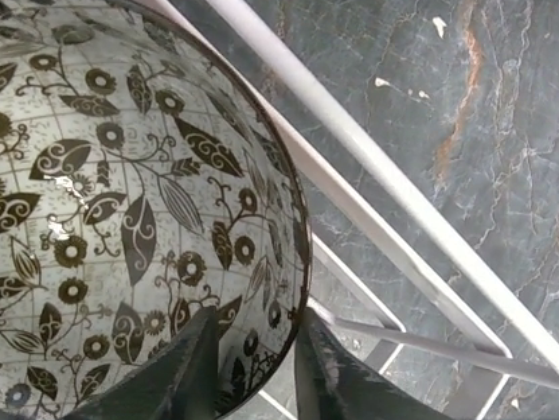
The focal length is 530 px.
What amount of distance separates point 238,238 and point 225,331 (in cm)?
2.7

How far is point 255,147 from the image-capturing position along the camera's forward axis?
13.0cm

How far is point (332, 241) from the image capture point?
0.834 ft

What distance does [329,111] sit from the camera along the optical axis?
101mm

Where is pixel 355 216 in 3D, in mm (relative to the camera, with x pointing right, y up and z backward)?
(20, -2, -143)

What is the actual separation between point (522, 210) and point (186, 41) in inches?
9.27

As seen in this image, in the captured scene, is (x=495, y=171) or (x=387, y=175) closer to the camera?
(x=387, y=175)

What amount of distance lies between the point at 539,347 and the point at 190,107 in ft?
0.339

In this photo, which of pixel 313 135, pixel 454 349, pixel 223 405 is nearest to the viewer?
pixel 223 405

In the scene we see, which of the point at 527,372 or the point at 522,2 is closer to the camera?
the point at 527,372

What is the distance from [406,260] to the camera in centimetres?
14.4

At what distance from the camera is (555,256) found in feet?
0.970

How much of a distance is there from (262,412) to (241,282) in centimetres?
11.5

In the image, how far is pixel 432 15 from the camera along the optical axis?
280mm

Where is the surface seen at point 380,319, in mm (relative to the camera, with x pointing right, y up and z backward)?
(50, -55, -259)

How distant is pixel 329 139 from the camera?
0.258 metres

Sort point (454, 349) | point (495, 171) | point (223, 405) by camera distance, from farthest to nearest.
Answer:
point (495, 171) → point (454, 349) → point (223, 405)

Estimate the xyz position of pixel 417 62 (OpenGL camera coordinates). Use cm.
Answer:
(7.0, 7.5, -27.6)

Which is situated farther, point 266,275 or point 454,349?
point 454,349

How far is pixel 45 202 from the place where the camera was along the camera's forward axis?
0.518ft

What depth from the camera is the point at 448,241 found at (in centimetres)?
10.9

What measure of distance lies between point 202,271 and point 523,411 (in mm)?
221

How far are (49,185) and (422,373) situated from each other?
0.201m
